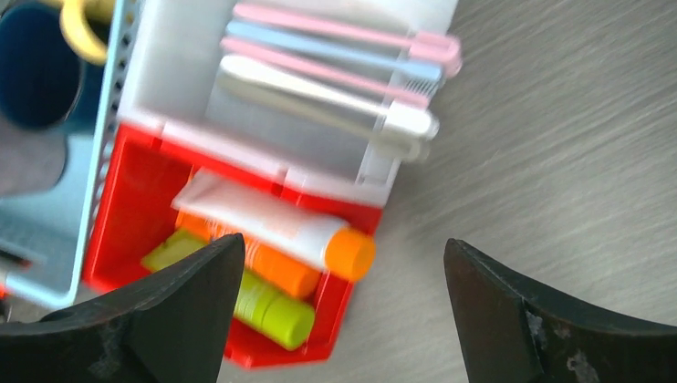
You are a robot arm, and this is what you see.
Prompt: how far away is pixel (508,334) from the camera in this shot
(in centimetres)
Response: 8.8 cm

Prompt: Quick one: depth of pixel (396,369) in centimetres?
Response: 29.9 cm

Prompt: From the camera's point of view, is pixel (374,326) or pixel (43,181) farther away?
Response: pixel (43,181)

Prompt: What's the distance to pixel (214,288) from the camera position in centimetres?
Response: 12.1 cm

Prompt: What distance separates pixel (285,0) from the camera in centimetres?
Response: 26.9 cm

